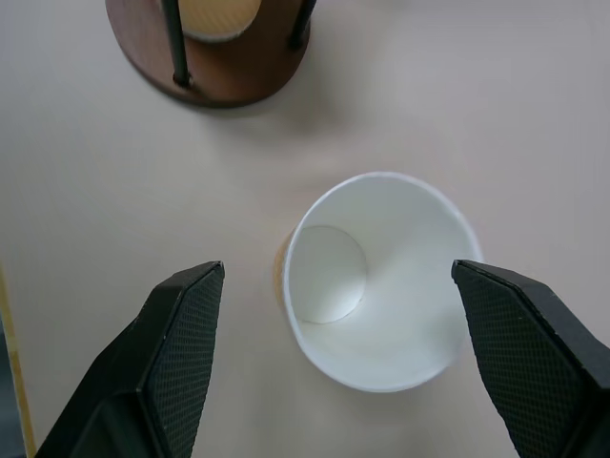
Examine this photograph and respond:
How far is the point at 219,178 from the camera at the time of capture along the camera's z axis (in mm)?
197

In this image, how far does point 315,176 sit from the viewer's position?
0.690 feet

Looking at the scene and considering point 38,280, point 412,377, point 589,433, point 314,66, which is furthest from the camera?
point 314,66

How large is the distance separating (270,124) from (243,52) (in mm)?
40

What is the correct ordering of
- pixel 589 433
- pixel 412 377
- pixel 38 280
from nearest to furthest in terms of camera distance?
pixel 589 433 < pixel 412 377 < pixel 38 280

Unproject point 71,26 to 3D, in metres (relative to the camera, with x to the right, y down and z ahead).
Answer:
(-0.115, -0.102, 0.187)

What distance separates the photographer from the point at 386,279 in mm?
194

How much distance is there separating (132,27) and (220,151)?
7.6 centimetres

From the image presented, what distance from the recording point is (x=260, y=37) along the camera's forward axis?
7.92 inches

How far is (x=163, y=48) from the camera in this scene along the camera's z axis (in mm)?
191

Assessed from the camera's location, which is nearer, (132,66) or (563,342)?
(563,342)

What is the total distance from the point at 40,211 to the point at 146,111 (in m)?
0.070

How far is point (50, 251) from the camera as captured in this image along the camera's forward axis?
17.7 cm

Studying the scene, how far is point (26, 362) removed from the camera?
171 millimetres

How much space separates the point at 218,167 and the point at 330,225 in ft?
0.222

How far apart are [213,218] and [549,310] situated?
0.512 feet

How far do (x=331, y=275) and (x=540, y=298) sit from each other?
0.460 feet

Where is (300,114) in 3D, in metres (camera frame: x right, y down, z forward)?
(0.000, -0.064, 0.210)

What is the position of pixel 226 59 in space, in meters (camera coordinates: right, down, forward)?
(-0.039, -0.089, 0.196)

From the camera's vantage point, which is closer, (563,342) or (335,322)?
(563,342)

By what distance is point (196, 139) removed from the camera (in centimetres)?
19.5

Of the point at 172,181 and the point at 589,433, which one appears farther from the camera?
the point at 172,181

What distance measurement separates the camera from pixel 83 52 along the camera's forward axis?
0.187m
